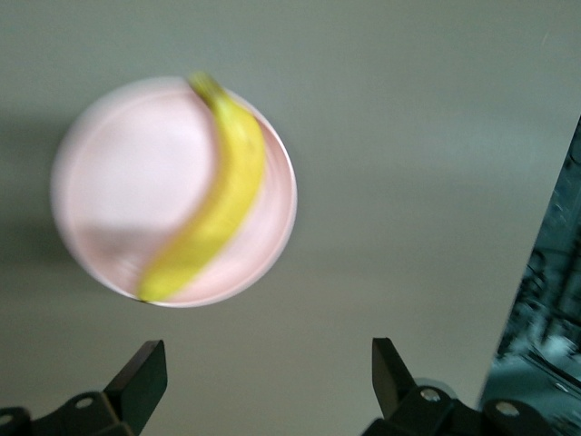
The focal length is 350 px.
the banana at (x=219, y=194) distance from lens ... 31 cm
the surface at (x=171, y=381)–the banana at (x=219, y=194) distance ... 21 cm
the surface at (x=286, y=251) camera distance ... 38 cm
line length the surface at (x=286, y=251) to the surface at (x=292, y=396) ... 20 cm
lens-to-surface at (x=292, y=396) distance ... 44 cm
the surface at (x=169, y=213) vs the surface at (x=159, y=358) farther ... The surface at (x=169, y=213)
